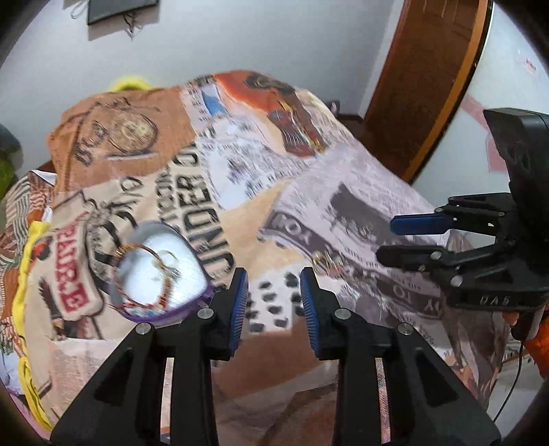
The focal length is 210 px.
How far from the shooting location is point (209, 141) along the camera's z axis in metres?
0.32

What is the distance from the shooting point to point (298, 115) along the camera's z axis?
502 mm

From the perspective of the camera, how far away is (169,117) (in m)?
0.45

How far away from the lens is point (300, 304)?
157mm

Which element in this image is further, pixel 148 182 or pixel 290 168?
pixel 148 182

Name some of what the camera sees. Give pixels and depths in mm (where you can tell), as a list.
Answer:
- purple jewelry box (157, 276): 170 mm
- wooden door (429, 69)
- printed bedspread (240, 154): 321 mm

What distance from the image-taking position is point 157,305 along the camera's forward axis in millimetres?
152

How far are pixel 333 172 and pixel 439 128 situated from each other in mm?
1018

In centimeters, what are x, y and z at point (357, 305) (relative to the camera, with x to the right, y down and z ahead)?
(6.9, 7.2, 15.9)

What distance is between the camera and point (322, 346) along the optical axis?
6.5cm

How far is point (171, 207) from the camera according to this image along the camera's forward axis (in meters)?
0.23

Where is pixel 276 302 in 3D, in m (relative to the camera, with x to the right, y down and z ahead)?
(0.000, 0.063, 0.155)

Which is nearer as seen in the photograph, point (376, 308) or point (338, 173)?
point (376, 308)

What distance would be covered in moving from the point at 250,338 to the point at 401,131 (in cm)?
199.7

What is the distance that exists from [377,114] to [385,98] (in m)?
0.19

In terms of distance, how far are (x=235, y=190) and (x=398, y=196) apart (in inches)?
9.59

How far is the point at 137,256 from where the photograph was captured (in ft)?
0.59

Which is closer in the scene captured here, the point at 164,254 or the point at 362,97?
the point at 164,254
